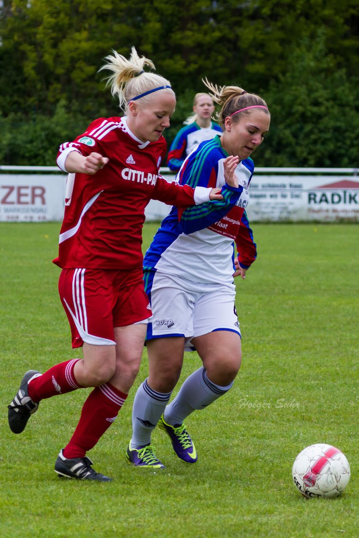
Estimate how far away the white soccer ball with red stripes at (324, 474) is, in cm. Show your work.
Endpoints: (291, 471), (350, 471)
Real size ≈ 25.5 cm
Size in the image = 350 - 291 = 59 px
Focal length ≈ 1560 px
Distance from the camera = focal length × real size / size in the image = 1560 × 25.5 / 59 = 674.2 cm
